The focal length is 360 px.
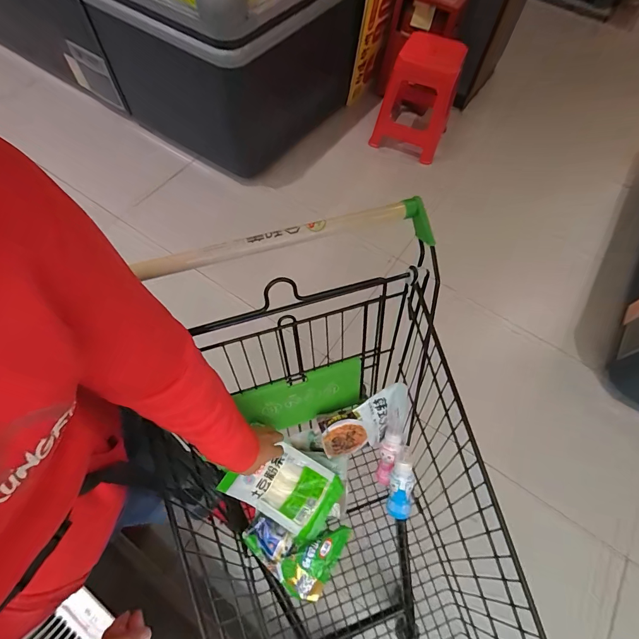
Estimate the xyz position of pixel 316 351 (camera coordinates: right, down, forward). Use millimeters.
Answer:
(-6, 57, 641)

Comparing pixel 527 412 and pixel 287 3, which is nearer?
pixel 287 3

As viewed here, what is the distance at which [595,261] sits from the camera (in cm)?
165.0

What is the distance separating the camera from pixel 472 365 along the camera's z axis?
1.795 m

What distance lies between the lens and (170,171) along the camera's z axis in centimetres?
191.9

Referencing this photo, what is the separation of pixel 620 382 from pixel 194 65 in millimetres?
2049

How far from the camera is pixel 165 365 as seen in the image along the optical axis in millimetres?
360

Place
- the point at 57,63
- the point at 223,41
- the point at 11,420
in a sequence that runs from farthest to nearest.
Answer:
the point at 57,63 > the point at 223,41 > the point at 11,420

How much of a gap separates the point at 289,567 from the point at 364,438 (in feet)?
0.999

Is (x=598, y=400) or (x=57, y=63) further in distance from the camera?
(x=57, y=63)

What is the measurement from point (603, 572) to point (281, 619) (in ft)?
3.853

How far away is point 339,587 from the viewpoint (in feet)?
2.427

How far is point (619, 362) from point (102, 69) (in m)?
2.570

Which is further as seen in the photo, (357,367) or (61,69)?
(61,69)

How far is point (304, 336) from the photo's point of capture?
1.945ft

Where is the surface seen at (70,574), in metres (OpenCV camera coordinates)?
(-0.252, 0.258, 0.360)

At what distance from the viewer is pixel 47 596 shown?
339 mm

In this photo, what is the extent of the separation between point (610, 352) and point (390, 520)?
117.5 centimetres

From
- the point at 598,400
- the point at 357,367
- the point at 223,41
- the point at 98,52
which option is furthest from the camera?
the point at 98,52

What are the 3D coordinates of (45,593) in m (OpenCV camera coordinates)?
(-0.258, 0.259, 0.336)

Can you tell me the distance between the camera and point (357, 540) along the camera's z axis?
78.6 cm

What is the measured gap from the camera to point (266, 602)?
0.722m

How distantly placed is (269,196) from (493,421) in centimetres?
158.6
